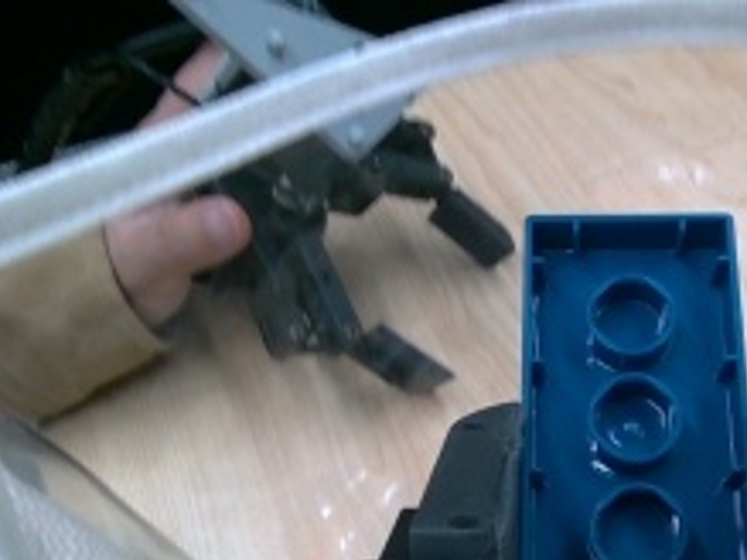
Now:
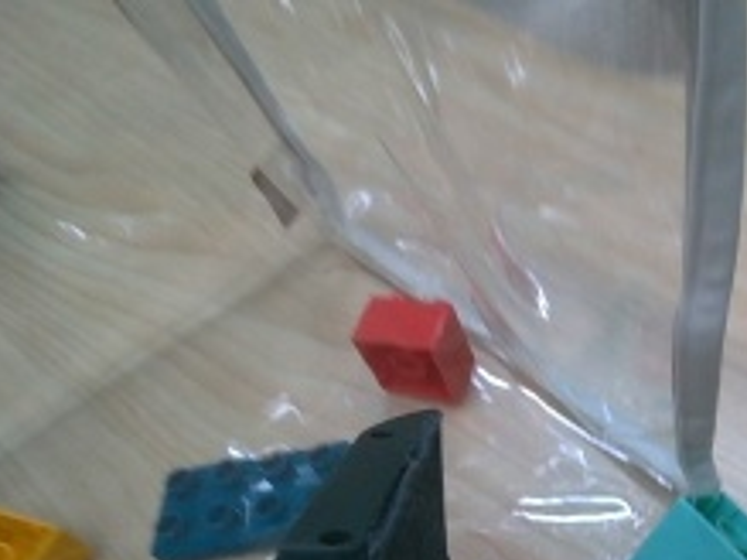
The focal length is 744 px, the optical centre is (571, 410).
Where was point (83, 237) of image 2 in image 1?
hidden
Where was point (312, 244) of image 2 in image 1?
out of view
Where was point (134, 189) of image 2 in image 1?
hidden
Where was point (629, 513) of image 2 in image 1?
out of view
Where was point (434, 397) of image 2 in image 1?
out of view
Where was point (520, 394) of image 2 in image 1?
out of view
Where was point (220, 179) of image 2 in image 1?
hidden
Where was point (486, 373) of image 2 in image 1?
out of view
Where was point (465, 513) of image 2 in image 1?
out of view
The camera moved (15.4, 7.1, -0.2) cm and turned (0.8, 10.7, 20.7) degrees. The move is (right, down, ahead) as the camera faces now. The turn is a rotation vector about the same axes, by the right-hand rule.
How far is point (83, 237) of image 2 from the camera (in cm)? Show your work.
Match in image 1: hidden, so can't triangulate
Estimated depth ≈ 33.5 cm
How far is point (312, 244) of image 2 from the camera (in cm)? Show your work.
Match in image 1: out of view, so can't triangulate
Estimated depth ≈ 32.1 cm
